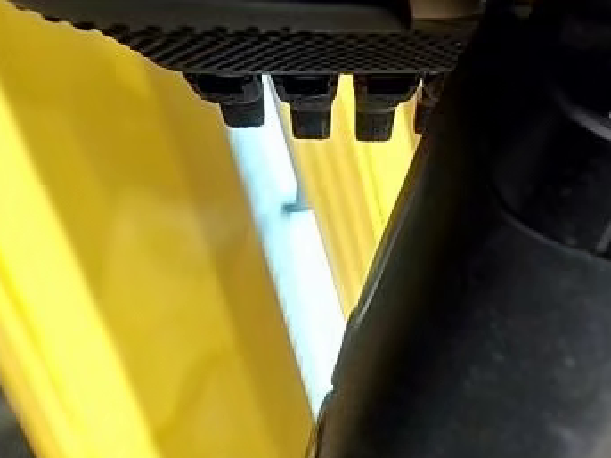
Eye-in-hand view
pixel (602, 243) camera depth ... 6.0 cm
pixel (426, 373) depth ... 7.8 cm
depth reading for pixel (471, 369) ... 7.4 cm
lens-to-pixel (585, 387) distance ... 7.1 cm
pixel (538, 287) distance from viewpoint ... 6.5 cm
measured depth of pixel (191, 45) ... 8.2 cm
